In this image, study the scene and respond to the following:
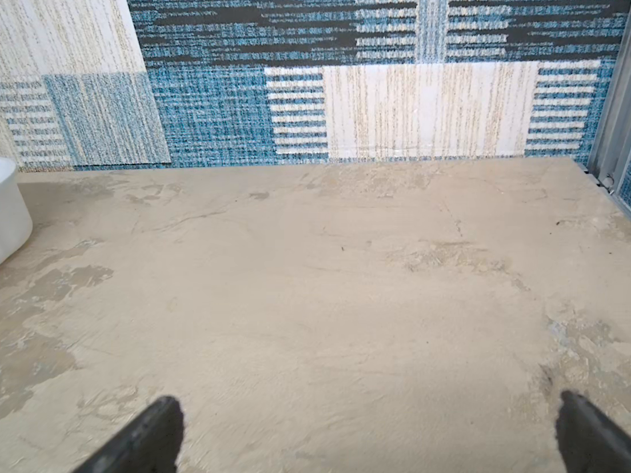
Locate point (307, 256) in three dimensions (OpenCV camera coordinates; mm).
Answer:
(-5, 15, 345)

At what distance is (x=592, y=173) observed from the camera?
0.441 metres

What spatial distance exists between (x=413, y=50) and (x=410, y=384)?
34.4cm

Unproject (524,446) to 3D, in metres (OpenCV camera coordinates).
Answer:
(0.114, 0.106, 0.204)

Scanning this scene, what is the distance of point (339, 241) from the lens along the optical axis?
0.358 metres

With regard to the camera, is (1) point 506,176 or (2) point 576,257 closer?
(2) point 576,257

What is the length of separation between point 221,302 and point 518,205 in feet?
0.962

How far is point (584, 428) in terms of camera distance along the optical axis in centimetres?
8.0

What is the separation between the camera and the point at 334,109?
0.474 metres

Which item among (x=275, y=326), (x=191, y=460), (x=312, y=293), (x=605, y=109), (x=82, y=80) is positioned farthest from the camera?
(x=82, y=80)

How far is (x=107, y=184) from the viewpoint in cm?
48.8

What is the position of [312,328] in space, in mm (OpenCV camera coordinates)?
(0, 61, 284)

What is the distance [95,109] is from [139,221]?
0.195 m

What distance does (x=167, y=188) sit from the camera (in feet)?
1.532

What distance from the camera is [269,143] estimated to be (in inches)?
20.05

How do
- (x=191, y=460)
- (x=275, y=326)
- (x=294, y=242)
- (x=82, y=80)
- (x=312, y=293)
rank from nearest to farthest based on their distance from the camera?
(x=191, y=460), (x=275, y=326), (x=312, y=293), (x=294, y=242), (x=82, y=80)

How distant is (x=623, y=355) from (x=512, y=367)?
0.246ft

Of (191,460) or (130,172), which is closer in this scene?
(191,460)

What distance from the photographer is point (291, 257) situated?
34.6cm

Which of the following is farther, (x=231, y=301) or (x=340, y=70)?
(x=340, y=70)

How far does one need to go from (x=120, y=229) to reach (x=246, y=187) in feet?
0.418

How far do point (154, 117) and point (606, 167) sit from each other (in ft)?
1.863

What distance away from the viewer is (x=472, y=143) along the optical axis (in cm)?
46.8
